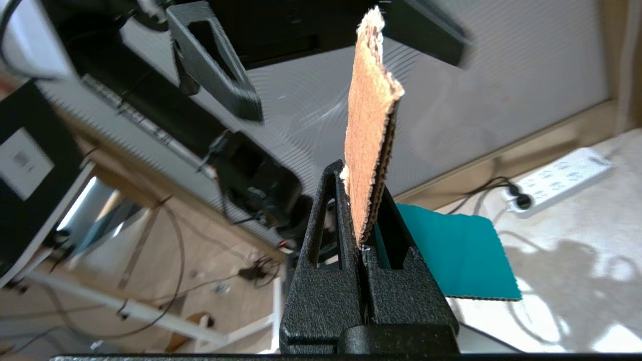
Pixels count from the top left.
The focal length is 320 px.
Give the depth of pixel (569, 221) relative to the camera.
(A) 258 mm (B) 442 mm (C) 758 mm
(C) 758 mm
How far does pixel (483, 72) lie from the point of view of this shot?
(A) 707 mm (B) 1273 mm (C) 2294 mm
(A) 707 mm
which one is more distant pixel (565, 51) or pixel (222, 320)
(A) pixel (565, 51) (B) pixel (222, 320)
(B) pixel (222, 320)
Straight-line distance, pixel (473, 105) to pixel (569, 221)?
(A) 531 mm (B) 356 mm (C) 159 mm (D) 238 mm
(B) 356 mm
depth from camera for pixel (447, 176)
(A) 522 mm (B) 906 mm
(B) 906 mm
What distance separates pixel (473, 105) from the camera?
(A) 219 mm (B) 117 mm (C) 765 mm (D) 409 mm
(C) 765 mm
